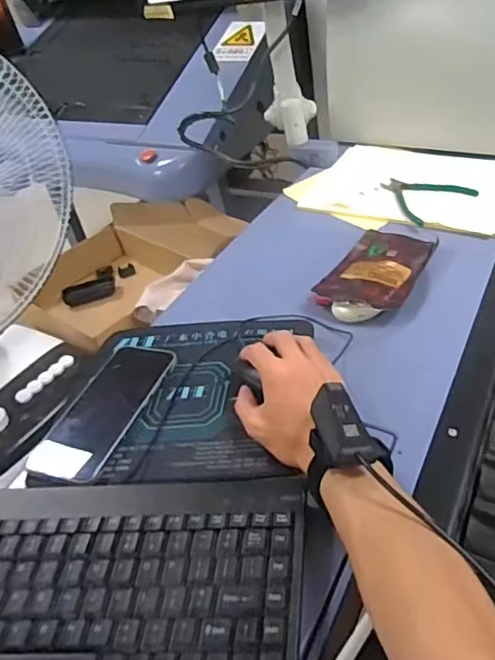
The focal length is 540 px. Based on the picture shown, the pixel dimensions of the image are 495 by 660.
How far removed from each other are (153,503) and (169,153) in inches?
47.91

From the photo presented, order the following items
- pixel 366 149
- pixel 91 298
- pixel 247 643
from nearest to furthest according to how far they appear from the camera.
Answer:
pixel 247 643, pixel 366 149, pixel 91 298

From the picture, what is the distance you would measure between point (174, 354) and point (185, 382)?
0.042m

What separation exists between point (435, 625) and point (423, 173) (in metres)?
0.720

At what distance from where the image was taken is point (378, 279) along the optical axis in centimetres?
66.1

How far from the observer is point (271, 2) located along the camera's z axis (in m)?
0.837

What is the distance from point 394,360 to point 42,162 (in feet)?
1.973

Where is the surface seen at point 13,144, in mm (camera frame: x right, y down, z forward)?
(-335, -272, 805)

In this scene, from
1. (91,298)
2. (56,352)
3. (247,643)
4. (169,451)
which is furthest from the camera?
(91,298)

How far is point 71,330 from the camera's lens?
3.872ft

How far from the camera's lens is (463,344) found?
57.3cm

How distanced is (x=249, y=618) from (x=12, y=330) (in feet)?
2.620

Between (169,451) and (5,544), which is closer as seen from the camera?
(5,544)

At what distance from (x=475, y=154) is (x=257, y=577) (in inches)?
30.97

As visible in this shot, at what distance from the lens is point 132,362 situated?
627mm

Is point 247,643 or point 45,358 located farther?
point 45,358

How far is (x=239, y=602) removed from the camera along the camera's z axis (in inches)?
16.13

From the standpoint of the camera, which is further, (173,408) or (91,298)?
(91,298)

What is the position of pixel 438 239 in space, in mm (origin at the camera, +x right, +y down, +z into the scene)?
(258, -121, 698)

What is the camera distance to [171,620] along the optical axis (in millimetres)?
413

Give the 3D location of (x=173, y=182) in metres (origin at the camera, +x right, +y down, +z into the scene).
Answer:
(-0.205, -0.423, 1.535)

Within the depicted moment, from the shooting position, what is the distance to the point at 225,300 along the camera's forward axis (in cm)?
73.0

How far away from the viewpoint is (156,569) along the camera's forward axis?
440 millimetres
